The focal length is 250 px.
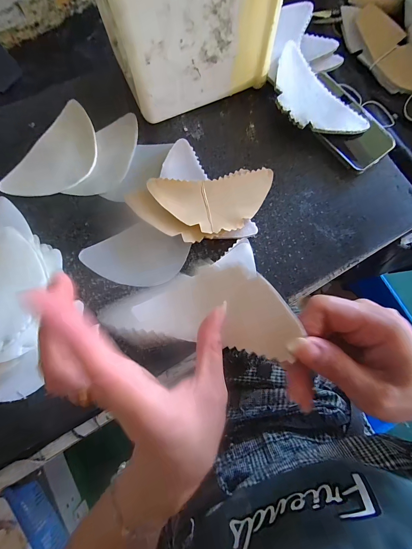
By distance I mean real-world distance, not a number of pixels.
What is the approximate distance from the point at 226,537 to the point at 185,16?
437 mm

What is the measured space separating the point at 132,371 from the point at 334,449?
26.3cm

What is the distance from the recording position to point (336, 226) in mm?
308

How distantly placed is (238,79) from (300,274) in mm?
252

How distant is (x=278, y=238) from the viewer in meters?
0.30

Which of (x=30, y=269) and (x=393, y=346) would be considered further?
(x=30, y=269)

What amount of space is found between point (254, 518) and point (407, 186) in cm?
39.3

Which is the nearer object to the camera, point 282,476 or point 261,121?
point 282,476

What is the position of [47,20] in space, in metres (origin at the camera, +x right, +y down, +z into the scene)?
(-0.242, -0.388, 0.385)

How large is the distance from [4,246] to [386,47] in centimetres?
59.0

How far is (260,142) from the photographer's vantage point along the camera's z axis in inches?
13.06

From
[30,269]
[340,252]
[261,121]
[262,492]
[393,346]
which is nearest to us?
[393,346]

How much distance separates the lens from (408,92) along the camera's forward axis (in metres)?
0.36

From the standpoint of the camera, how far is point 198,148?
0.33 metres

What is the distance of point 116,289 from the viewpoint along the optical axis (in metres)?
0.29

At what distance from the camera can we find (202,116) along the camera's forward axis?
341 millimetres

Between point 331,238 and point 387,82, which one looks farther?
point 387,82

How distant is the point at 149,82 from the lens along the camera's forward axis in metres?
0.27

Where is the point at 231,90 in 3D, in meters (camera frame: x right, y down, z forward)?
(0.032, -0.236, 0.324)

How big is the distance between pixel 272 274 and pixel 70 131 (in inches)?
12.28

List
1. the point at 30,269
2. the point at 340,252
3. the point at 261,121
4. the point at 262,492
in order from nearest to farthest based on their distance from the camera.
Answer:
1. the point at 262,492
2. the point at 30,269
3. the point at 340,252
4. the point at 261,121

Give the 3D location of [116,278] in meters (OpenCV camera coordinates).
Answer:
(-0.102, 0.004, 0.288)

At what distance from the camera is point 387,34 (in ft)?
1.26
